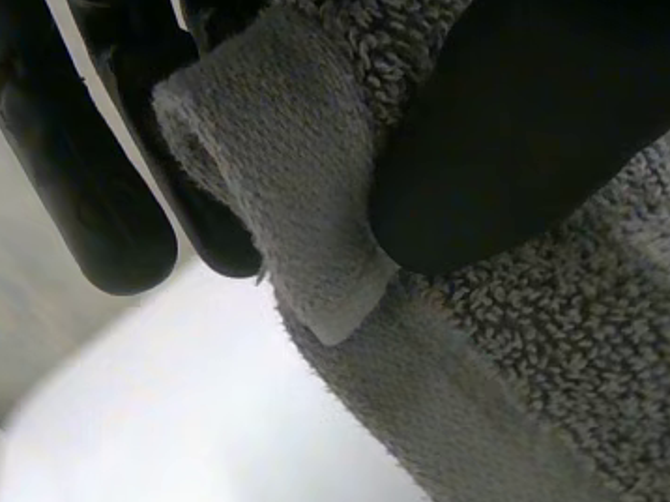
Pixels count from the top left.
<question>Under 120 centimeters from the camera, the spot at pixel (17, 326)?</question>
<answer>Yes</answer>
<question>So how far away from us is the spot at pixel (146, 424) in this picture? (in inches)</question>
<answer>17.5 inches</answer>
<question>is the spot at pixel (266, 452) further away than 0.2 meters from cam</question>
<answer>Yes</answer>
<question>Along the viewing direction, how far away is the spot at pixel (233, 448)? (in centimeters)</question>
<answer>37.0 centimeters</answer>
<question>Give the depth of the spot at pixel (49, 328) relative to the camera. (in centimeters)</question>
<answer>60.4 centimeters</answer>
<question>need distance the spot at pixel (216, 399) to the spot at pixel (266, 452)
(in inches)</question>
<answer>3.1 inches</answer>
